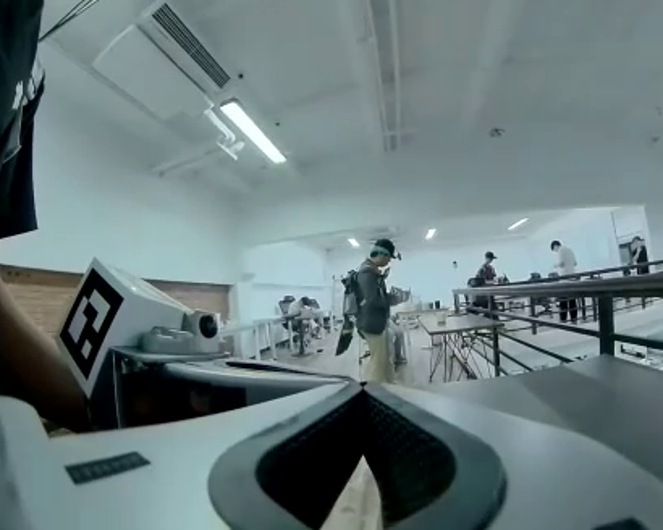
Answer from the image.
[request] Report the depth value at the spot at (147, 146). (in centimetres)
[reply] 270
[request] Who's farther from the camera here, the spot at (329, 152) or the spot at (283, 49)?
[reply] spot at (329, 152)
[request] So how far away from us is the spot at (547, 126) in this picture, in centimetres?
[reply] 269
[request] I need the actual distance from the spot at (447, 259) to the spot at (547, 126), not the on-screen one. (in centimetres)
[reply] 315
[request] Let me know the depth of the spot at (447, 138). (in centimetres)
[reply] 332
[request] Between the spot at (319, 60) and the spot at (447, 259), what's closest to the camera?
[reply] spot at (319, 60)
